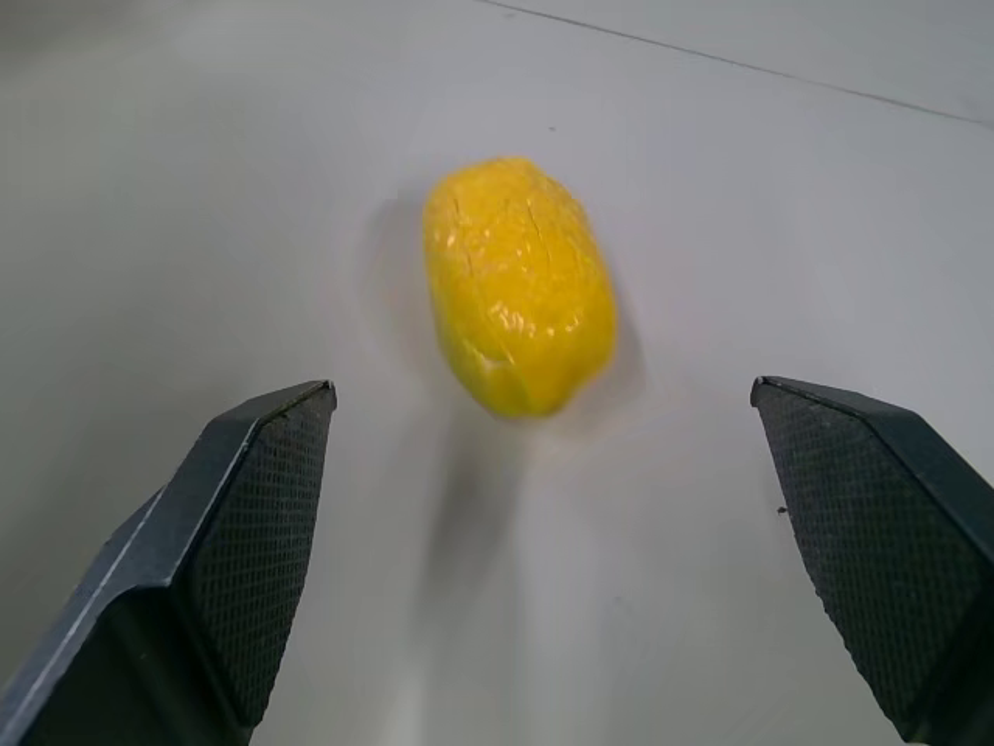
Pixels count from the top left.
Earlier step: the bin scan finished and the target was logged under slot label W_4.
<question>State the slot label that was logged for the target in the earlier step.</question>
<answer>The target was logged under slot label W_4.</answer>
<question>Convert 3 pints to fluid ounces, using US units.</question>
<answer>3 US pints equal 48 US fluid ounces.</answer>
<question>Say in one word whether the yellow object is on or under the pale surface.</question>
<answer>On</answer>
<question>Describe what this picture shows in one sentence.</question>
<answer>A shiny, wrinkled yellow object rests on a smooth pale surface, with two dark textured gripper fingers reaching in from the lower left and right.</answer>
<question>Give me a length estimate for the lemon @ 519,286. Give it in metres. Format: JSON</question>
<answer>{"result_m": 0.07}</answer>
<question>For my lab report, what is the width of the lemon @ 519,286 (metres)? Format: JSON</question>
<answer>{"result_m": 0.05}</answer>
